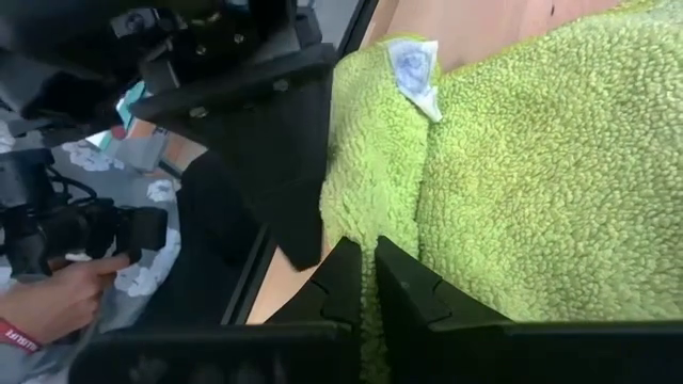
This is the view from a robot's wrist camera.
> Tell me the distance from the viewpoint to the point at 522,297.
10.4cm
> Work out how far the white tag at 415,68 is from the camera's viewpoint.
13.5cm
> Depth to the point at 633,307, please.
9.1cm
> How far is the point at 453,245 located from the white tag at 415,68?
7.0cm
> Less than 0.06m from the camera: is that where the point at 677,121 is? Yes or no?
no
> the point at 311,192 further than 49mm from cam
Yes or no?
yes
